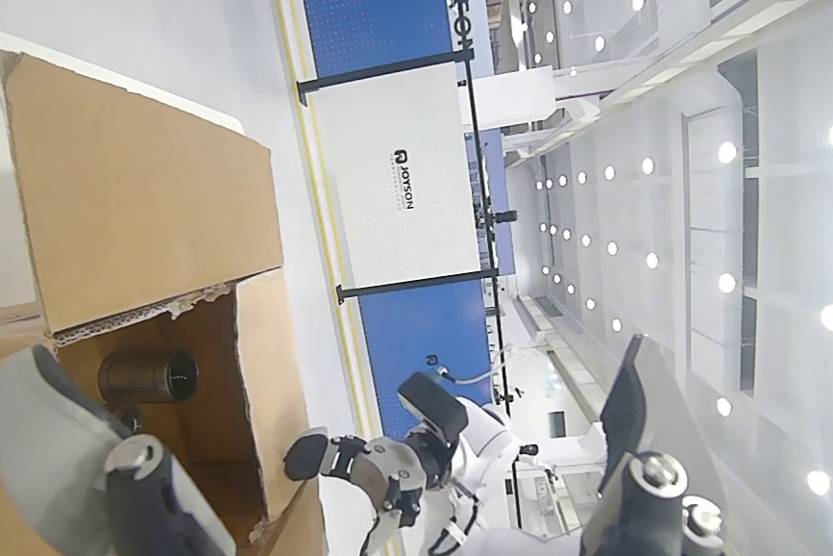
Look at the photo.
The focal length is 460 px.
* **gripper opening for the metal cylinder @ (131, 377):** 4.8 cm
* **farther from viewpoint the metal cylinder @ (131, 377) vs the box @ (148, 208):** the metal cylinder
